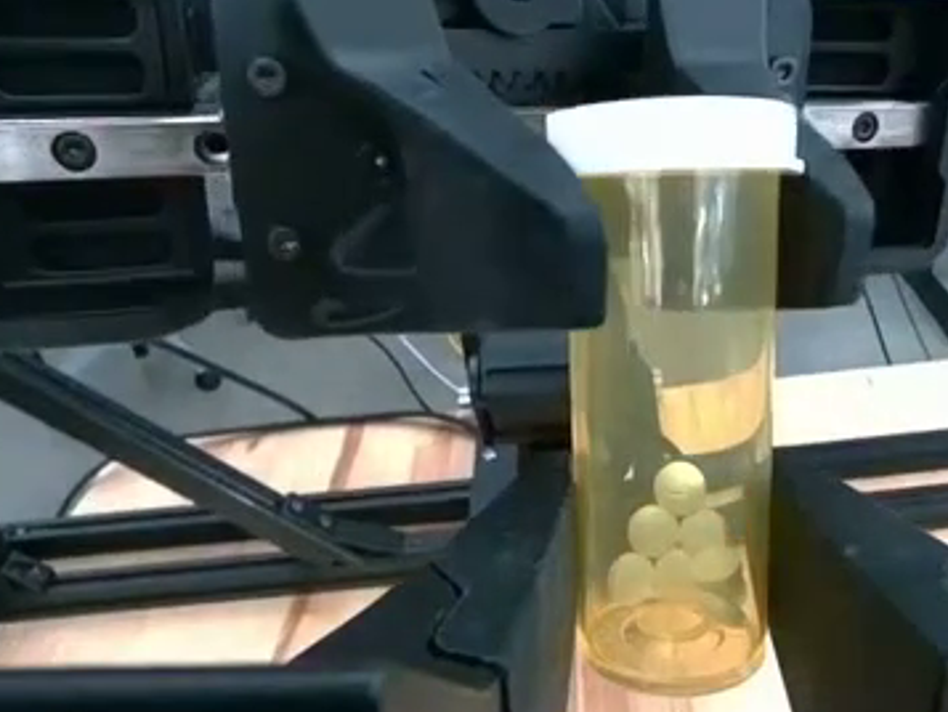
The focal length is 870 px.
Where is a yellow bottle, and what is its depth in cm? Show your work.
Pixel: (678, 160)
Endpoints: (671, 100), (704, 692)
Size in the image = √((704 − 671)² + (692 − 100)²) = 593 px
True size ≈ 6.3 cm
Depth = focal length × true size / size in the image = 870 × 6.3 / 593 = 9.2 cm
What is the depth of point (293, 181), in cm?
12.5
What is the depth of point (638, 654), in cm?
9.4
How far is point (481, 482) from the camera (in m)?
0.564
